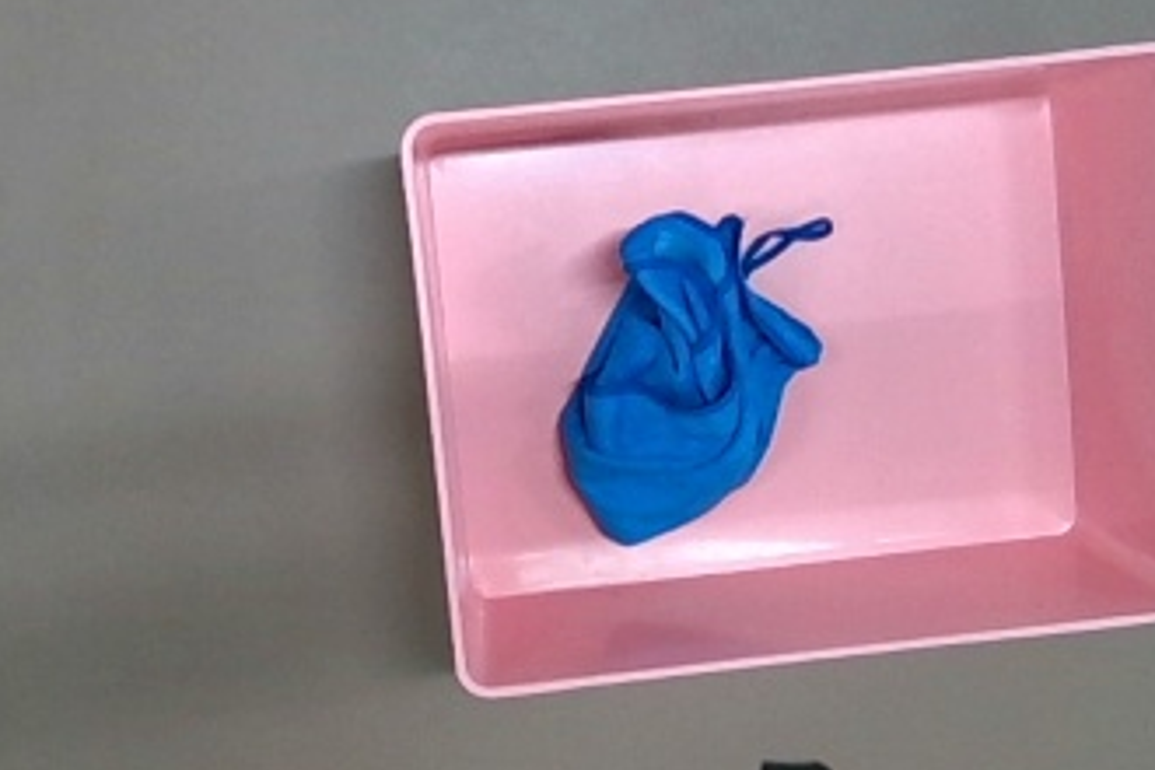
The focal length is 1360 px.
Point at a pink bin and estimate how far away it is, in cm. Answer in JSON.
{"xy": [988, 467], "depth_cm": 64.9}
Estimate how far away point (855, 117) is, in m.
0.632
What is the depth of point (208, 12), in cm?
62.3
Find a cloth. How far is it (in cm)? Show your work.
Location: (694, 362)
Endpoints: (637, 541), (741, 240)
Span in the image = √((741 − 637)² + (541 − 240)²) = 318 px
True span ≈ 14.8 cm
Distance from the camera = focal length × true span / span in the image = 1360 × 14.8 / 318 = 63.3 cm
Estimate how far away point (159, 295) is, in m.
0.634
